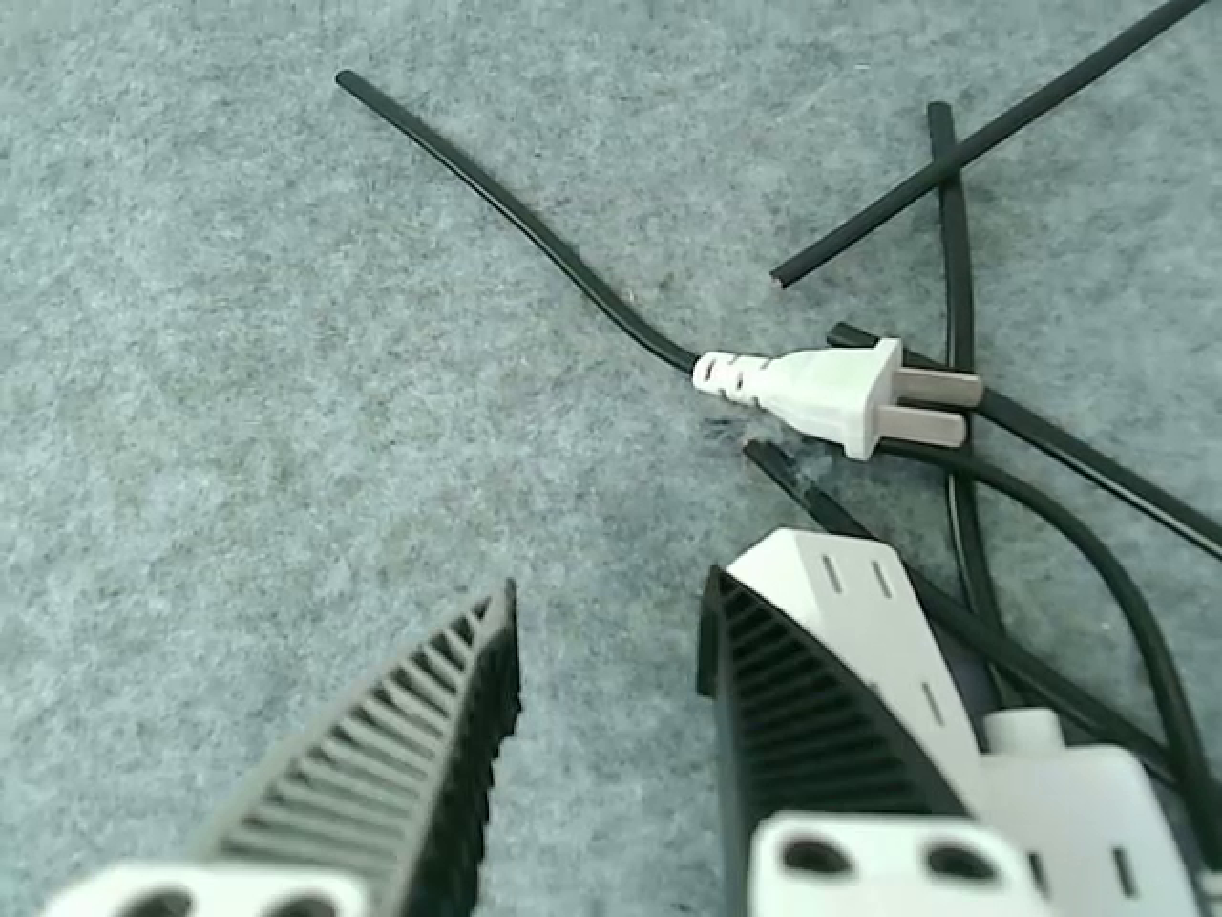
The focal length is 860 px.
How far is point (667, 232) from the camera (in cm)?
19.8
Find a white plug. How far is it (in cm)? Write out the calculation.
Pixel: (837, 396)
Edge pixels: (835, 350), (843, 445)
Span in the image = √((843 − 835)² + (445 − 350)²) = 95 px
Physical span ≈ 1.9 cm
Distance from the camera = focal length × physical span ÷ span in the image = 860 × 1.9 ÷ 95 = 17.2 cm
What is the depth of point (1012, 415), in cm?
16.7
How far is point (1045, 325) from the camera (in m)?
0.175
